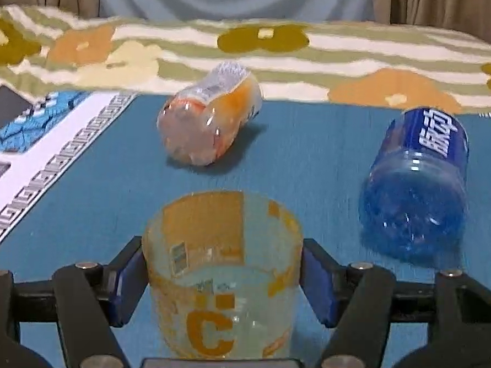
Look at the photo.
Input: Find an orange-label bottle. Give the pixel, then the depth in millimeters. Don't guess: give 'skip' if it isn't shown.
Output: (210, 128), 301 mm
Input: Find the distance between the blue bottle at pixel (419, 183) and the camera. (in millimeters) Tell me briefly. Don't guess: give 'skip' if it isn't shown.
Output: Roughly 201 mm from the viewpoint.
